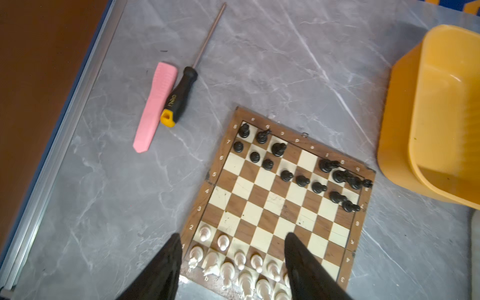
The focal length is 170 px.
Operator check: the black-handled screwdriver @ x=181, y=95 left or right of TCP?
left
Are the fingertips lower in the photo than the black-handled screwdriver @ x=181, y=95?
Yes.
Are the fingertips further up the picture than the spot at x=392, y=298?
Yes.
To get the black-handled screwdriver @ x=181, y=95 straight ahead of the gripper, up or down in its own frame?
up
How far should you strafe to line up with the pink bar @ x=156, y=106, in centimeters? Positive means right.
-12.1
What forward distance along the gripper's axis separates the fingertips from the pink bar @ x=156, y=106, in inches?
8.1
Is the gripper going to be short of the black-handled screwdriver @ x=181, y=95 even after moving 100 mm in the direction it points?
Yes.
